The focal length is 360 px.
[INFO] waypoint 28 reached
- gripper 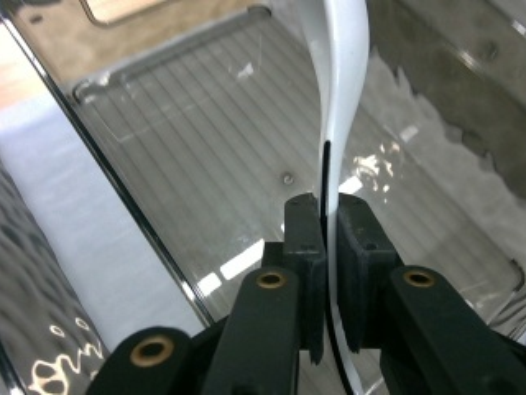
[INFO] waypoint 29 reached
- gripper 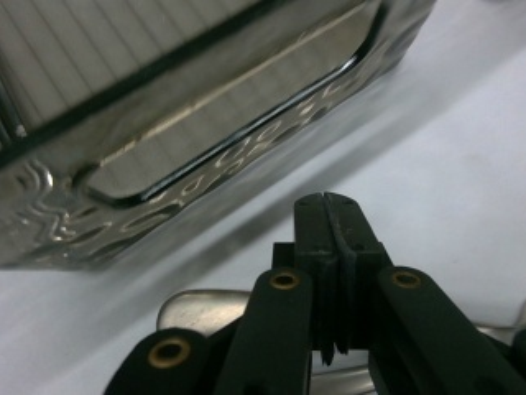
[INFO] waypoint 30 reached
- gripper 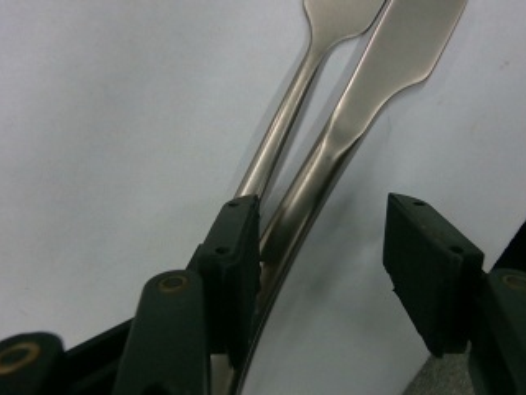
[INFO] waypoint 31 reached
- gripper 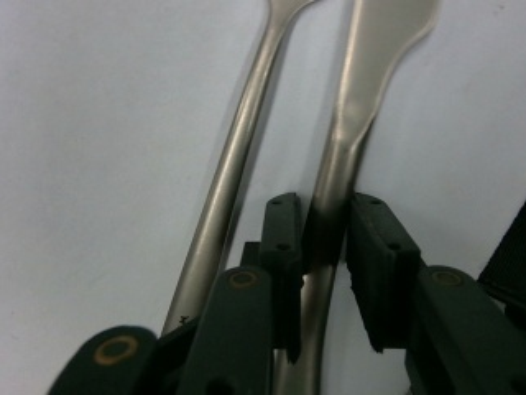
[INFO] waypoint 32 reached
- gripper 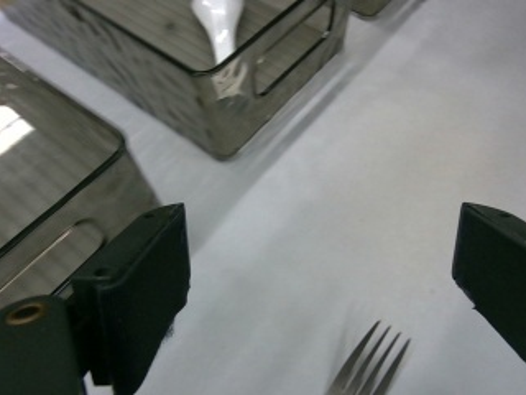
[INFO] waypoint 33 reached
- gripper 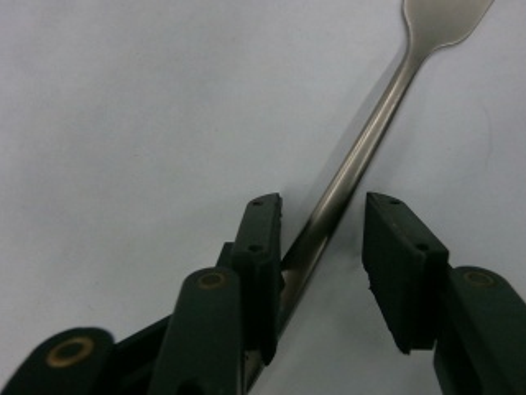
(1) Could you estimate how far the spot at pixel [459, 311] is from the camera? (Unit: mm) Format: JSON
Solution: {"answer_mm": 58}
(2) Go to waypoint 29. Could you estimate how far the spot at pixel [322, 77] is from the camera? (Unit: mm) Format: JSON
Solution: {"answer_mm": 103}
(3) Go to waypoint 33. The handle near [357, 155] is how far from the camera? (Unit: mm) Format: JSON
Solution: {"answer_mm": 107}
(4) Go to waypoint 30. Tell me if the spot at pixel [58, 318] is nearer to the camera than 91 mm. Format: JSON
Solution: {"answer": false}
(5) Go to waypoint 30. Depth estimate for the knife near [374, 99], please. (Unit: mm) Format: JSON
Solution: {"answer_mm": 108}
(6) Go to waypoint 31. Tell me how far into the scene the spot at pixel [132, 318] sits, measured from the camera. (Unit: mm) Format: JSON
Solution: {"answer_mm": 120}
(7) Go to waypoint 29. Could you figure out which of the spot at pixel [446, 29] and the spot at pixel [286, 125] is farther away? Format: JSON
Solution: {"answer": "spot at pixel [446, 29]"}
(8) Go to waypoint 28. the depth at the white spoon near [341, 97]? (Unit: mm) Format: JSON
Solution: {"answer_mm": 86}
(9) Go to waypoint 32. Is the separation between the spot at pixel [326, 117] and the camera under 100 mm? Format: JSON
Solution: {"answer": false}
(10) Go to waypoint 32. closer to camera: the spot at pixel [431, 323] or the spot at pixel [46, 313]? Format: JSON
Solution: {"answer": "spot at pixel [46, 313]"}
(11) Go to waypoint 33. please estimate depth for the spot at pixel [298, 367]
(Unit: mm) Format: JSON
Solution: {"answer_mm": 118}
